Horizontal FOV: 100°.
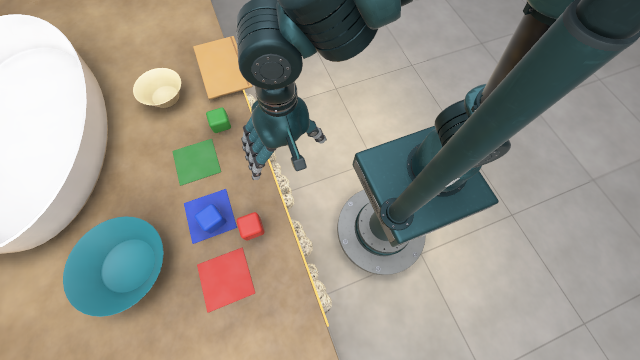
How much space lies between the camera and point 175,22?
0.929 m

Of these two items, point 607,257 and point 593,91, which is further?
point 593,91

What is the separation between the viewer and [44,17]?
3.050 feet

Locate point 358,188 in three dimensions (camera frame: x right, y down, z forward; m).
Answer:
(0.229, 0.051, 1.620)

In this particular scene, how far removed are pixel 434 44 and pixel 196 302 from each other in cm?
226.0

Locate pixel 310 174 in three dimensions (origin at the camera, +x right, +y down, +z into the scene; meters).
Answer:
(-0.058, -0.033, 1.649)

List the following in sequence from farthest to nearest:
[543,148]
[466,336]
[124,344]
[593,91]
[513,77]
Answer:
[593,91] → [543,148] → [466,336] → [124,344] → [513,77]

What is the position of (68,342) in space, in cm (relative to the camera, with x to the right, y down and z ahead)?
(-53.2, 34.4, 57.5)

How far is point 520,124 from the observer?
290 mm

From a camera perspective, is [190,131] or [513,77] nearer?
[513,77]

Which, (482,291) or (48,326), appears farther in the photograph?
(482,291)

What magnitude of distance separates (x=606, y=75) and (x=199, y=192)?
9.234 ft

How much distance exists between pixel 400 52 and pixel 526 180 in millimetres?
1215

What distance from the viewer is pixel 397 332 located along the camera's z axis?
1.341 metres

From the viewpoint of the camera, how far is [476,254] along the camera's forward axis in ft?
4.875

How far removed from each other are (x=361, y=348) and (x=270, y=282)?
95.2 centimetres

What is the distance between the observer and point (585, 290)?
4.674 feet

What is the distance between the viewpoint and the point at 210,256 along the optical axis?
25.37 inches

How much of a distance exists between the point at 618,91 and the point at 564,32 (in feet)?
8.580

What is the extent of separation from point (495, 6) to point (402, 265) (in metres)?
2.270

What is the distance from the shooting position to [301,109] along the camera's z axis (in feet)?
1.407

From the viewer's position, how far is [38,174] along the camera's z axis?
0.705 metres

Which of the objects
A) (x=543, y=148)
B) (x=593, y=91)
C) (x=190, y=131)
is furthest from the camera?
(x=593, y=91)
